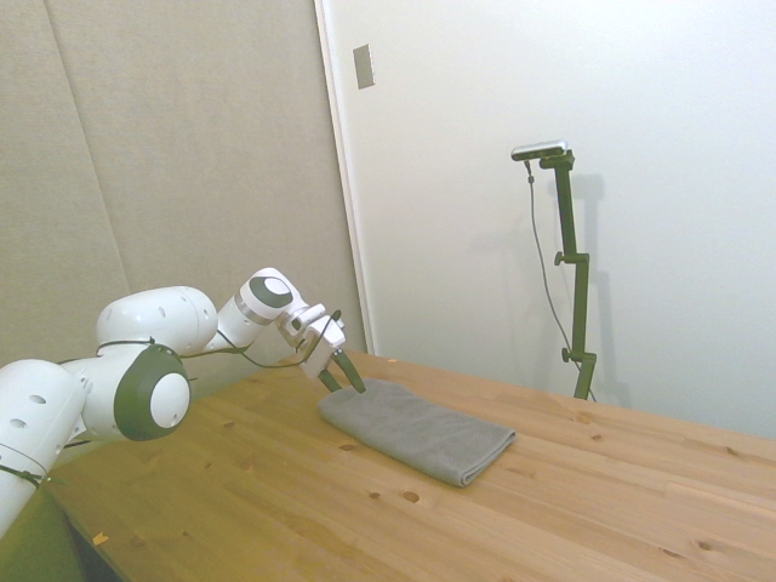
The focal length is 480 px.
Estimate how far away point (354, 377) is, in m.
0.98
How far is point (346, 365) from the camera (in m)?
0.98
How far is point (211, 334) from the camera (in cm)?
93.7
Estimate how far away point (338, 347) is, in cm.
99.1
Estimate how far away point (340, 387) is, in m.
1.06
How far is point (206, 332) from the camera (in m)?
0.79
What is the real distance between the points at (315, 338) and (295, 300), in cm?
10.3
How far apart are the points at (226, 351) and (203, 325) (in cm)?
22.8
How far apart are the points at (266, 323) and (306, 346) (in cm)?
11.1
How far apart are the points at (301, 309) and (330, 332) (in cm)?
10.9
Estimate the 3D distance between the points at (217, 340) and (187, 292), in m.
0.20
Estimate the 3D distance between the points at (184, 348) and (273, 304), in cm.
23.1
